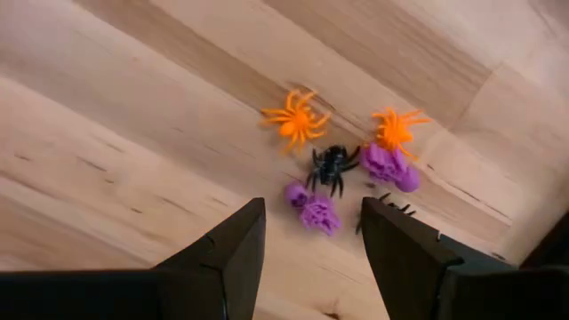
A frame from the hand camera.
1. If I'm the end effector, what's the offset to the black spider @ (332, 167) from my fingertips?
1.1 cm right, 0.1 cm up and 3.9 cm forward, relative to the hand.
